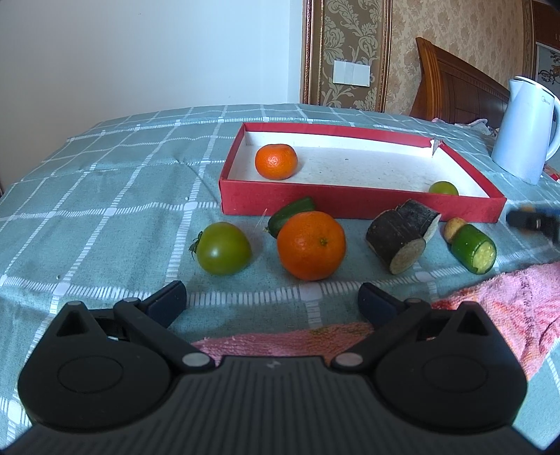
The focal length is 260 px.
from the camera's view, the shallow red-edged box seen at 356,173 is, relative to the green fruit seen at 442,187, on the left.
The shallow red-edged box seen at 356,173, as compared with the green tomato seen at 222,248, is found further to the right in the image.
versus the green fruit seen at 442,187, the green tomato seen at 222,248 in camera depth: closer
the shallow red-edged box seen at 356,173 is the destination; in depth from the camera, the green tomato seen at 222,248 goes farther
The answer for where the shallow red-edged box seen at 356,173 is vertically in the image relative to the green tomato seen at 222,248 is up.
